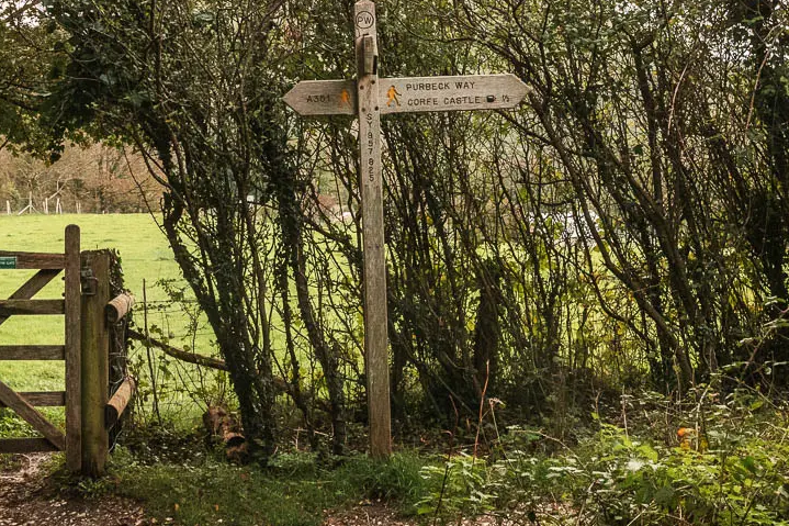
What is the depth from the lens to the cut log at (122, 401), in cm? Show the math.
Edge pixels: (133, 378), (106, 426)
Physical size parallel to the image plane ~ 40.2 cm
Apparent size = sqrt((133 - 106)**2 + (426 - 378)**2) = 55 px
Focal length ~ 920 px
Depth = focal length * physical size / apparent size = 920 * 40.2 / 55 = 672.4 cm
